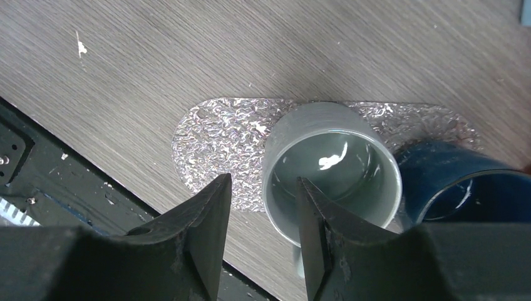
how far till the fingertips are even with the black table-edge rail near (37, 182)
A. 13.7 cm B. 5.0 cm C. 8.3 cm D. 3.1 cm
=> C
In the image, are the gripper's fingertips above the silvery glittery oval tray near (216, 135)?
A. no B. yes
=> A
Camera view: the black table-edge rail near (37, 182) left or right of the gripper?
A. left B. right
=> A
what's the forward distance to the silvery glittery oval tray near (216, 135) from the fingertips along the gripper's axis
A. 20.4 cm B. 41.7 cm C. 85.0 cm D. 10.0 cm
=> D
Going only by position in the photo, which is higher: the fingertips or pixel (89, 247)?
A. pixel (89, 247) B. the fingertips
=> B
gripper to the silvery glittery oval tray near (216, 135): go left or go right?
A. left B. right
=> A
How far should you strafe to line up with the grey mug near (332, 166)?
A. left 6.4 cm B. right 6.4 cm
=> B
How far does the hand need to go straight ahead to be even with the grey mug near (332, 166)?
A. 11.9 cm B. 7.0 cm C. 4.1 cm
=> B
